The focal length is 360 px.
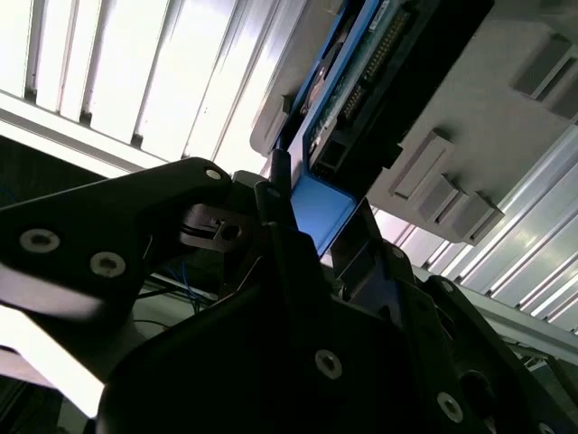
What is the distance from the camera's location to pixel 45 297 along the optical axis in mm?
61

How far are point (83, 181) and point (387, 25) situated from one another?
4.458 ft

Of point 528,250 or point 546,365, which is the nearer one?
point 528,250

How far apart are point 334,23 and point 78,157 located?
22.0 centimetres

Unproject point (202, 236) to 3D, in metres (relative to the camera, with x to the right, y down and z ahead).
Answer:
(-0.025, 0.006, 0.106)

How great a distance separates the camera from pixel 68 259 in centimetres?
6.3

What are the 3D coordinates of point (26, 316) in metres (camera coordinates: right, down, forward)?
(-0.046, 0.018, 0.062)

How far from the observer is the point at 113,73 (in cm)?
25.3

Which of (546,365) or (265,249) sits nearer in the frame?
(265,249)

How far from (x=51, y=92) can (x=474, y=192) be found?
0.335 meters

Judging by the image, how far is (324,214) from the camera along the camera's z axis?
129mm

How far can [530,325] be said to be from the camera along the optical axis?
1.244 feet

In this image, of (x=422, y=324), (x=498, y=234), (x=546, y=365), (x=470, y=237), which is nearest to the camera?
(x=422, y=324)

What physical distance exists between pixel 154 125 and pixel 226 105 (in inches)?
2.29

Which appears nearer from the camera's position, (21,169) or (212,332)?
(212,332)

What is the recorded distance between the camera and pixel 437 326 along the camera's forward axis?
0.284ft

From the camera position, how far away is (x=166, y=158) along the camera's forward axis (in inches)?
11.27

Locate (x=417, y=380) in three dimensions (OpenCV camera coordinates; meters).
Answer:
(0.025, 0.032, 0.069)

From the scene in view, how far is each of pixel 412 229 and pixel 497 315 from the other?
0.502 feet

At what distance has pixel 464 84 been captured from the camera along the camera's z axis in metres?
0.246

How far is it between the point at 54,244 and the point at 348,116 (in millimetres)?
87

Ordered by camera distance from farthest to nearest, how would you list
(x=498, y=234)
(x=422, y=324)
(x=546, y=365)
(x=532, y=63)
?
(x=546, y=365)
(x=498, y=234)
(x=532, y=63)
(x=422, y=324)

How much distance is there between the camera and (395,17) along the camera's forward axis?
102mm
